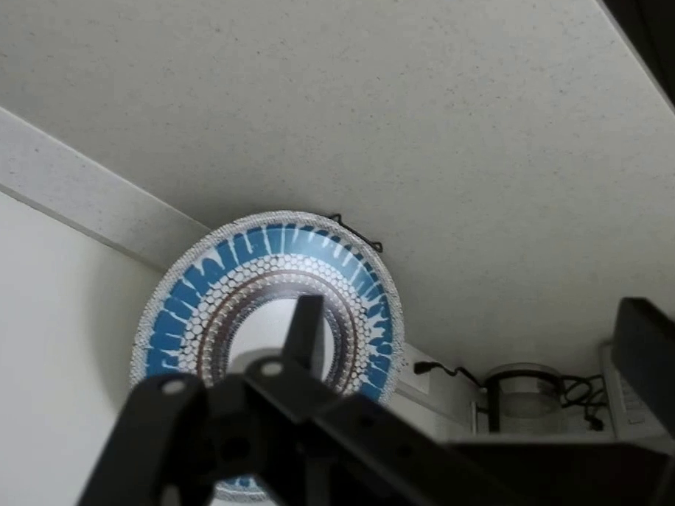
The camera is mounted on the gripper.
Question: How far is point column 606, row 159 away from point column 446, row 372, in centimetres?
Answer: 67 centimetres

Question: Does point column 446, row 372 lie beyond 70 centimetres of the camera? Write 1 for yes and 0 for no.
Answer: 1

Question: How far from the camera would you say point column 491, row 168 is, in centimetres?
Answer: 71 centimetres

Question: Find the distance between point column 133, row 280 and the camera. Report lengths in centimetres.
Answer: 81 centimetres

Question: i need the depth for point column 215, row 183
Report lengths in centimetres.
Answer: 81 centimetres

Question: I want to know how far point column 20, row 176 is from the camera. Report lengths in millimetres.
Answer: 742 millimetres

